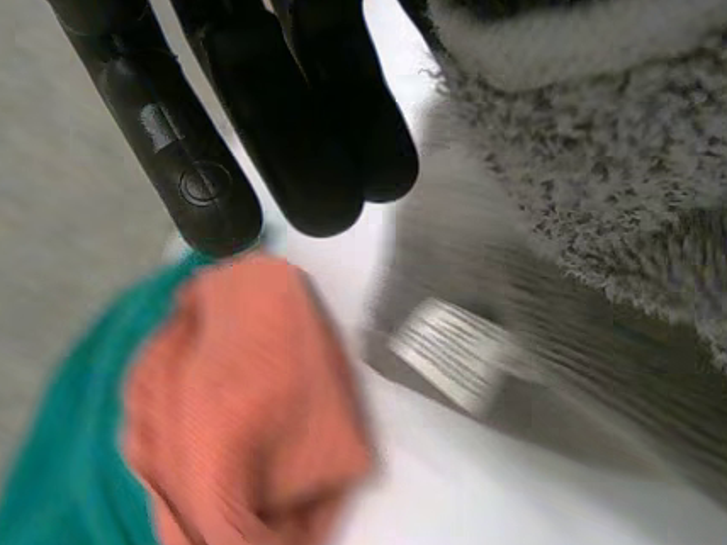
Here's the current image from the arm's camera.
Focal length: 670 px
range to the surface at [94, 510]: 322 mm
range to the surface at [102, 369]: 361 mm
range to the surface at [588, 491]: 189 mm
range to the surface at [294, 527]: 255 mm
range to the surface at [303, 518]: 261 mm
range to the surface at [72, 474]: 344 mm
